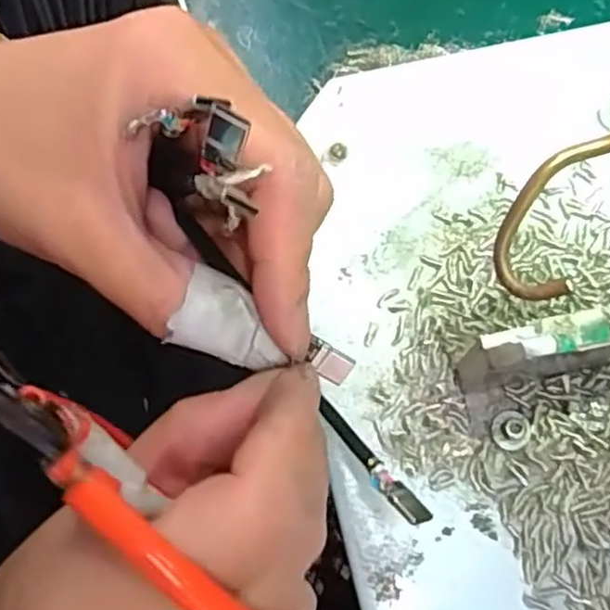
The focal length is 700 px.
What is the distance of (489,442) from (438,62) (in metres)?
0.141

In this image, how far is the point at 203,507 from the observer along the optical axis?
13.1 centimetres

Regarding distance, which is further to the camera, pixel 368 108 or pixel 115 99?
pixel 368 108

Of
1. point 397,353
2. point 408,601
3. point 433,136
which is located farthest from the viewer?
point 433,136

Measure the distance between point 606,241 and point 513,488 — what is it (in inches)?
3.61

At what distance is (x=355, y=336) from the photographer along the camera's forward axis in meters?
0.227

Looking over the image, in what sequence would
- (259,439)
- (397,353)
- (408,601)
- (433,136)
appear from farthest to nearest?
(433,136) → (397,353) → (408,601) → (259,439)

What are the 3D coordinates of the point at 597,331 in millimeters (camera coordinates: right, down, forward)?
(79, 7, 184)

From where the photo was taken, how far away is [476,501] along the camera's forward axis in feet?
0.690

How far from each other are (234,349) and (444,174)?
0.118m

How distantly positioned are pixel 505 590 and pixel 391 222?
124 millimetres

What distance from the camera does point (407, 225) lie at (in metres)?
0.239

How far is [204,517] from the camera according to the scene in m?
0.129

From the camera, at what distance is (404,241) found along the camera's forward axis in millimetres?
238

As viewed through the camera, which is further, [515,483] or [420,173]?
[420,173]

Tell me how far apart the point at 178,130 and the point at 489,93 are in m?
0.146

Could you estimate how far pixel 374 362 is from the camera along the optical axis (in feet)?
0.735

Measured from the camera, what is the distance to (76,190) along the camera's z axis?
6.30 inches

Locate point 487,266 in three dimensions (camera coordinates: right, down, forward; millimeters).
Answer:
(62, -13, 233)

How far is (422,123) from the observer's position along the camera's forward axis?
0.828 ft

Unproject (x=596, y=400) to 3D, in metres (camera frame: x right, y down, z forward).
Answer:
(0.091, 0.030, 0.213)

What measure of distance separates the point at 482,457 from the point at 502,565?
3.3 cm
